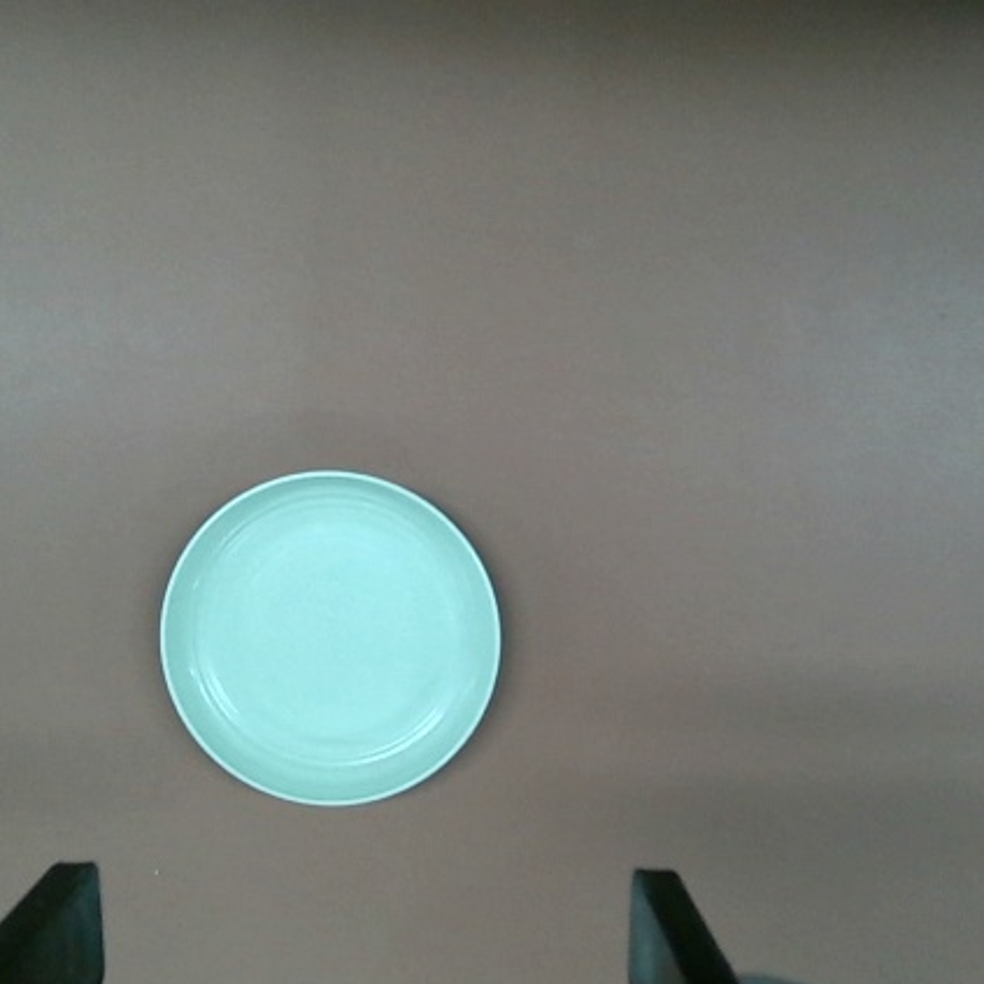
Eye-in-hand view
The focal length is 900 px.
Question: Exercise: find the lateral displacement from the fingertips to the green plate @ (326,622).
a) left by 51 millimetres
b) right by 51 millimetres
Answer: a)

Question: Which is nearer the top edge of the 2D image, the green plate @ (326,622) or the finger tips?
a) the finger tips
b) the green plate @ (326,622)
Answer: b)

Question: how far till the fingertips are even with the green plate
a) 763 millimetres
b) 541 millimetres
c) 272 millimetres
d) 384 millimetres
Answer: d)

